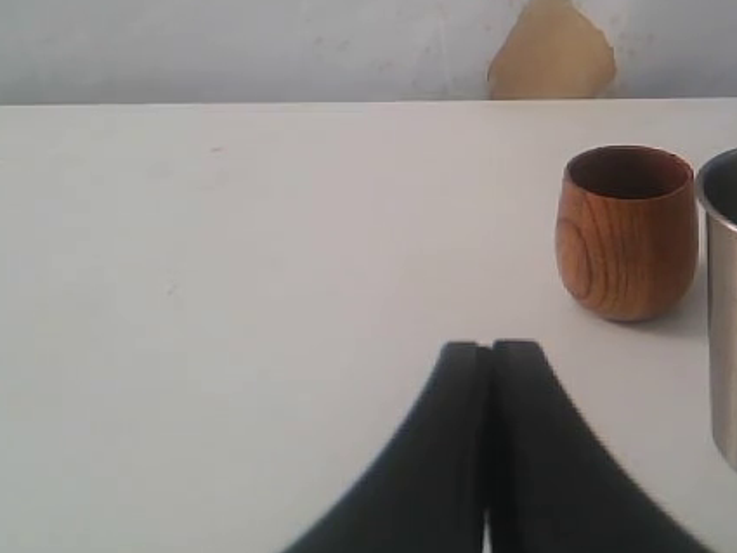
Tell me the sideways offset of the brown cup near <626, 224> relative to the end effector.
About 0.070 m to the right, I think.
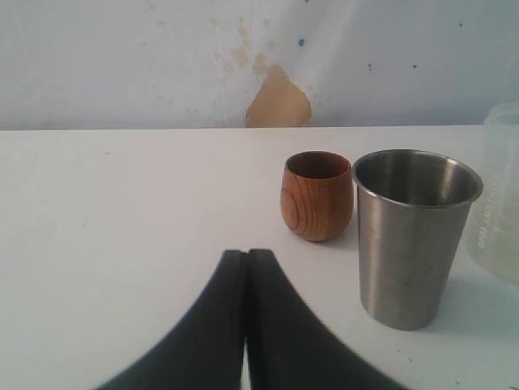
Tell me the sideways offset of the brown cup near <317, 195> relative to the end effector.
About 0.070 m to the right, I think.
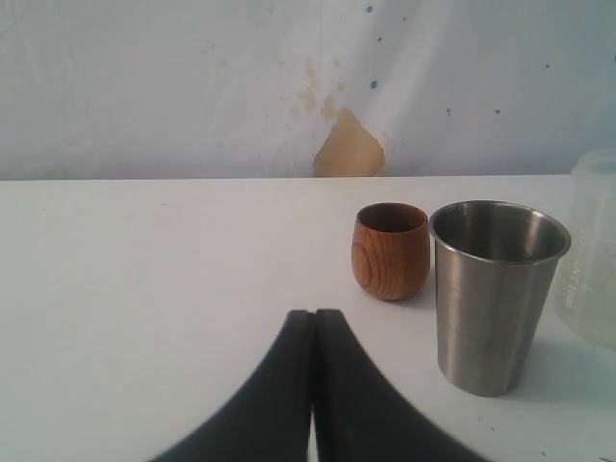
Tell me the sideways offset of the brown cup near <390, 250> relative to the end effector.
About 0.070 m to the right, I think.
